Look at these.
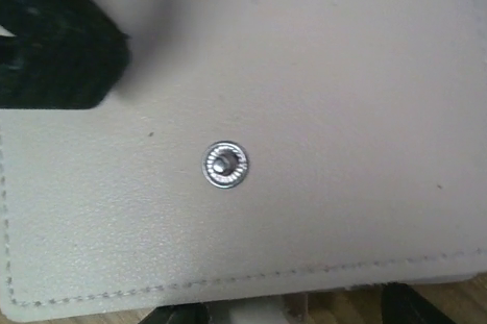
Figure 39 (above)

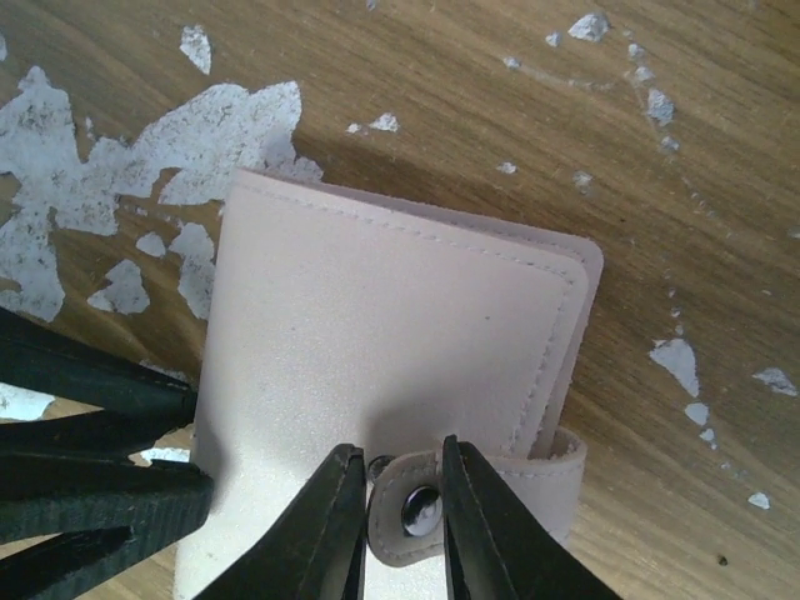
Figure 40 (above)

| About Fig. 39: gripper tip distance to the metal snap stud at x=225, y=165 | 4.1 cm |
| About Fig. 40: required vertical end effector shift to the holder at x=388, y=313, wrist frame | 2.8 cm up |
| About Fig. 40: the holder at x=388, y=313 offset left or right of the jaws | 0.3 cm to the left |
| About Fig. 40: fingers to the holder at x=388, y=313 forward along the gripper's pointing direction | 1.2 cm |
